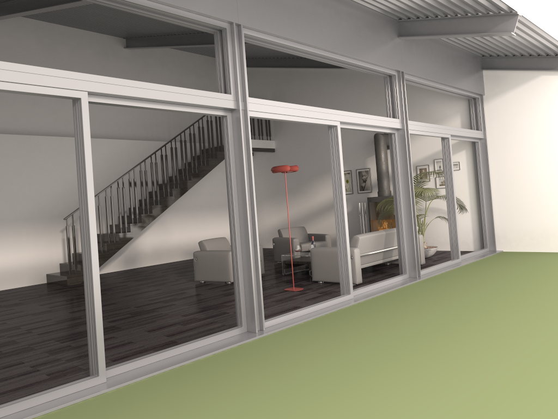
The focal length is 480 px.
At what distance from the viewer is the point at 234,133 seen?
482 cm

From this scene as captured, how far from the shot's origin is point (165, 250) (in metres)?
11.9

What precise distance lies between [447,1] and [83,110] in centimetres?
460

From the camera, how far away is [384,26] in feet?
22.5

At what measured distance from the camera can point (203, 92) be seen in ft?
14.7

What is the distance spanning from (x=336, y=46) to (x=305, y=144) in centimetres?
676

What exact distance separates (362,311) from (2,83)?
4030 mm

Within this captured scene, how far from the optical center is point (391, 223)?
10668 millimetres

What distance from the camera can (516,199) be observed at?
917 cm

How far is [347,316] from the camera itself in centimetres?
515

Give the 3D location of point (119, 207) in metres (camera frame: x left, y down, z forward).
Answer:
(3.31, 0.34, 9.99)

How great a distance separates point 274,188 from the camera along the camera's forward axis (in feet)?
44.5

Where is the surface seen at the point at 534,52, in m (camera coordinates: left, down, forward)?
(-4.53, -2.46, 8.57)

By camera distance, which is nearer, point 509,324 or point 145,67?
point 509,324

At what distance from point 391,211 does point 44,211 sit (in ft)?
23.2

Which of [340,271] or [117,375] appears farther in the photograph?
[340,271]

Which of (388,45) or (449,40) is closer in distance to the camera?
(388,45)

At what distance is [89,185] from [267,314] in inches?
107

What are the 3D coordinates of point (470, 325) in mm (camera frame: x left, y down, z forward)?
(-1770, 1248, 4463)

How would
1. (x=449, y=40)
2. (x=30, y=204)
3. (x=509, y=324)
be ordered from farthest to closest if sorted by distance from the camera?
(x=30, y=204) > (x=449, y=40) > (x=509, y=324)

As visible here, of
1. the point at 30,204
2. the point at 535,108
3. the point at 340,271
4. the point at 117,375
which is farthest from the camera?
the point at 30,204

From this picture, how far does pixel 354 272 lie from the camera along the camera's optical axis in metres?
6.88

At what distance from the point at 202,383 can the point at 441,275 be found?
4756mm
